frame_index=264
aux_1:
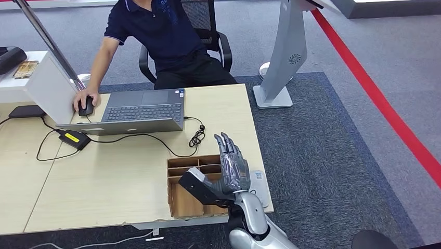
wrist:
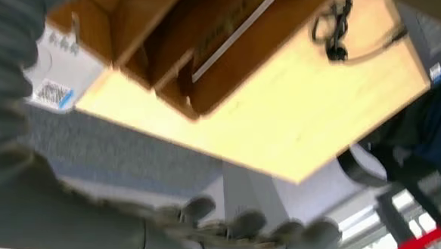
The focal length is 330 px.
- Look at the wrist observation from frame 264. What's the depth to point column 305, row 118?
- About 47.9cm
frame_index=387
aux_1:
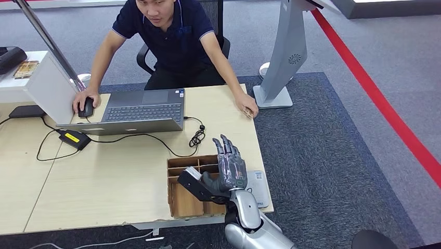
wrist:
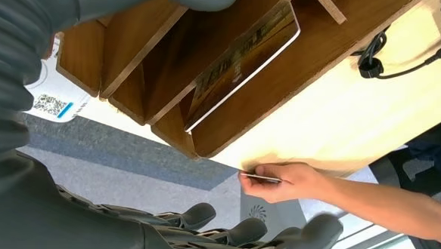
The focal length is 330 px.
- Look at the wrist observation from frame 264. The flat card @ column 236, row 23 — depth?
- About 15.5cm
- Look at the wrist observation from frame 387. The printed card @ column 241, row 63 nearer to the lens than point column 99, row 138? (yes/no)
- Yes
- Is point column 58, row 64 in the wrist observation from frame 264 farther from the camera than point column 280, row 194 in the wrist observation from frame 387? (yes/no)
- No
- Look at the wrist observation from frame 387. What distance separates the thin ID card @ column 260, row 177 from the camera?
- About 46.7cm
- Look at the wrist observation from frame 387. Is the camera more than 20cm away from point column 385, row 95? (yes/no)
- Yes
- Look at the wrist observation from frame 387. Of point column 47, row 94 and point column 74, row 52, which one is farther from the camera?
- Point column 47, row 94
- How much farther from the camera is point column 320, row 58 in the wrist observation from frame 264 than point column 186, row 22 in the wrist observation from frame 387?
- 22.0cm
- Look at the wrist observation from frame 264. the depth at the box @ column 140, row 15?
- About 18.6cm
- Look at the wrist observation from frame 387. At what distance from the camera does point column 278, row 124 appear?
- About 39.8cm
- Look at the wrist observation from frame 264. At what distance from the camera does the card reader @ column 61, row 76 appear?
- About 27.2cm
